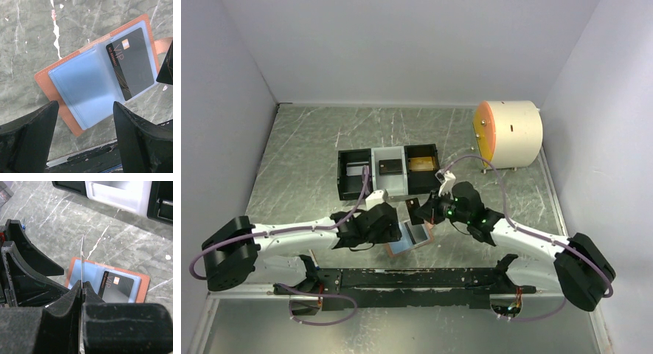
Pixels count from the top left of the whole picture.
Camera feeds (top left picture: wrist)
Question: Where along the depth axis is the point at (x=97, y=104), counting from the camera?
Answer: 0.190 metres

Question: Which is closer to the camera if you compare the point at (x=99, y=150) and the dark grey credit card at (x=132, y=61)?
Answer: The dark grey credit card at (x=132, y=61)

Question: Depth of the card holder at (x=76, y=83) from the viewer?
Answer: 0.169 metres

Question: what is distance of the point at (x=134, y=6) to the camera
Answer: 0.173 metres

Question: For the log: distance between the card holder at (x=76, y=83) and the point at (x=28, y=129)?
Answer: 0.093 metres

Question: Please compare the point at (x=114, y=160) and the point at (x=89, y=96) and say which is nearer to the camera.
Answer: The point at (x=89, y=96)

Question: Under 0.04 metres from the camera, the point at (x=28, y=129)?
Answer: No

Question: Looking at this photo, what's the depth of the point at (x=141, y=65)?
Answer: 0.191 metres

